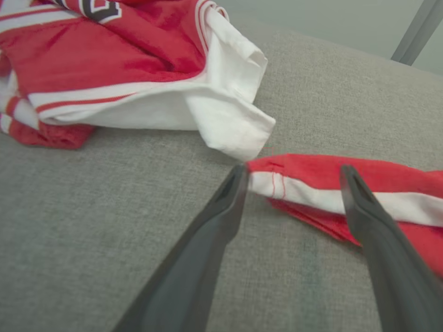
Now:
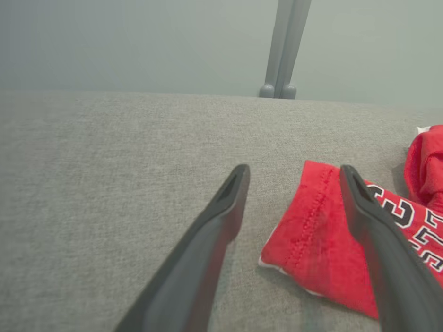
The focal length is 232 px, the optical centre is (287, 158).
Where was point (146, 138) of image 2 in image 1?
[355, 62]
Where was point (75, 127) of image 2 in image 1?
[314, 46]
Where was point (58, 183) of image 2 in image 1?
[321, 69]
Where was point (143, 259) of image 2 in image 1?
[377, 113]
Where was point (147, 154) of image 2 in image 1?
[360, 70]
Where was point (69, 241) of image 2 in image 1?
[339, 94]
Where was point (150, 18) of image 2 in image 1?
out of view
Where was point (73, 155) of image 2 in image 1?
[322, 59]
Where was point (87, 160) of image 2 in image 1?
[330, 63]
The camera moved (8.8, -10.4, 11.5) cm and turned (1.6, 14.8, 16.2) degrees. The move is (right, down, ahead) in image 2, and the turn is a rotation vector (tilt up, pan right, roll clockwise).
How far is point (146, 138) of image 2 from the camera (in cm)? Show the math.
In image 1: (355, 62)
Lens distortion: small
With the camera's turn undone = (355, 62) rotated by (-1.6, -14.8, -16.2) degrees = (266, 66)
Shift in x = 266 - 146 = 120 px
Pixels from centre = 266 - 287 = -21 px
Depth = (focal length × move right - pixels from centre × move ahead) / shift = (232 × 8.8 - (-21) × 11.5) / 120 = (2041.6 - (-241.5)) / 120 = 2283.1 / 120 = 19.0 cm
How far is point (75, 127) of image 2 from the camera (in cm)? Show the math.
In image 1: (314, 46)
Lens distortion: too large to triangulate
Estimated depth ≈ 17.7 cm
